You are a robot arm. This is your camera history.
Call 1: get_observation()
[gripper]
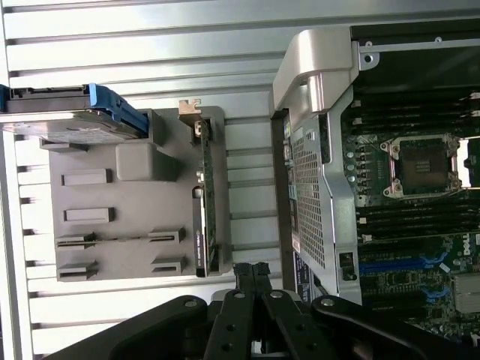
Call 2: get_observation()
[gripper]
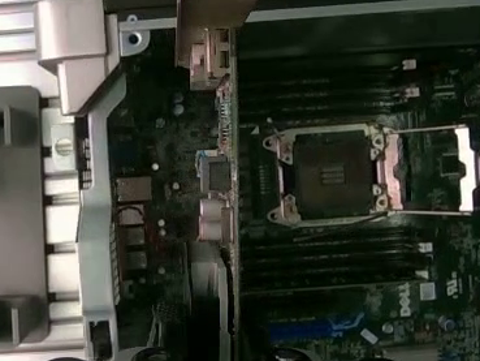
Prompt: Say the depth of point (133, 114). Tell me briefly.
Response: Approximately 387 millimeters.

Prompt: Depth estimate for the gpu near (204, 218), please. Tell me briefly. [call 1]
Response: Estimated at 287 millimeters.

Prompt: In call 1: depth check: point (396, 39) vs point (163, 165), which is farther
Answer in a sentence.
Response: It's point (163, 165).

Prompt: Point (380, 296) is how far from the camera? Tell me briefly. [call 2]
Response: 407 millimeters, roughly.

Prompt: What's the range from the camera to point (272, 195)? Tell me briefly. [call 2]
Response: Somewhere near 398 millimeters.

